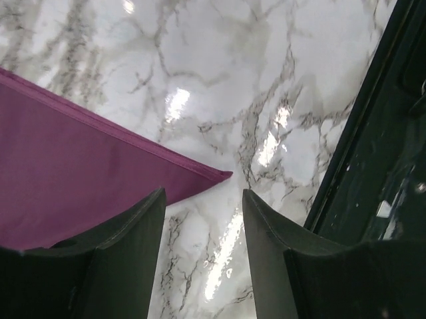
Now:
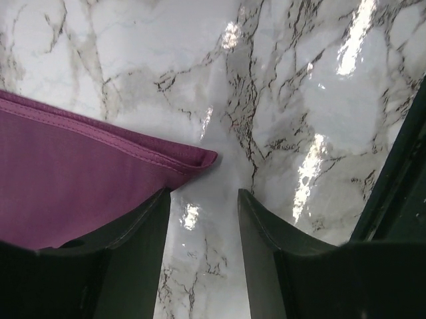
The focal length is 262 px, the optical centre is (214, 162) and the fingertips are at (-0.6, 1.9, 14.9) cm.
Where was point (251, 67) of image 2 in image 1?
[256, 130]
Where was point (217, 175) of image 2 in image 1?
[226, 188]
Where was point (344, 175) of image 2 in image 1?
[297, 197]
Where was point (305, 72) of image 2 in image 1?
[282, 138]
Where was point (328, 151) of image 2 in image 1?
[290, 182]
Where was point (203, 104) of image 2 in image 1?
[225, 144]
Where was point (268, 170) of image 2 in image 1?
[257, 189]
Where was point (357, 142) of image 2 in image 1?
[304, 179]
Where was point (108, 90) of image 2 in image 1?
[166, 124]
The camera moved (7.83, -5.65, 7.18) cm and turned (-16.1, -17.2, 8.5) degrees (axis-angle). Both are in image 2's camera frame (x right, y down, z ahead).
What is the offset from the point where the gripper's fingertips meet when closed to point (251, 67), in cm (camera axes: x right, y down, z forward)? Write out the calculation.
In image 1: (256, 130)
Lens distortion: small
With the camera's turn undone = (256, 130) rotated by (16.1, 17.2, -8.5) degrees = (339, 28)
Shift in x = 339 - 251 = 88 px
Pixels from centre = 339 - 214 = 125 px
Depth = (focal length * move right - pixels from centre * move ahead) / shift = (262 * 7.83 - 125 * 7.18) / 88 = (2051.46 - 897.5) / 88 = 1153.96 / 88 = 13.1 cm
Right of the camera = (x - centre x) * depth / focal length = (251 - 214) * 13.1 / 262 = 1.8 cm
Down from the camera = (y - centre y) * depth / focal length = (67 - 162) * 13.1 / 262 = -4.8 cm
From the fingertips = (right, down, depth) - fingertips = (1.8, -4.8, 13.1) - (-0.6, 1.9, 14.9) = (2.4, -6.7, -1.8) cm
Between the fingers? no
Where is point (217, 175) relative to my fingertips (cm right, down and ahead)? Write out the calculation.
In image 1: (226, 188)
Lens distortion: small
With the camera's turn undone = (226, 188) rotated by (16.1, 17.2, -8.5) degrees = (308, 104)
Shift in x = 308 - 217 = 91 px
Pixels from centre = 308 - 214 = 94 px
Depth = (focal length * move right - pixels from centre * move ahead) / shift = (262 * 7.83 - 94 * 7.18) / 91 = (2051.46 - 674.92) / 91 = 1376.54 / 91 = 15.1 cm
Right of the camera = (x - centre x) * depth / focal length = (217 - 214) * 15.1 / 262 = 0.2 cm
Down from the camera = (y - centre y) * depth / focal length = (175 - 162) * 15.1 / 262 = 0.7 cm
From the fingertips = (right, down, depth) - fingertips = (0.2, 0.7, 15.1) - (-0.6, 1.9, 14.9) = (0.8, -1.2, 0.2) cm
Between the fingers? maybe
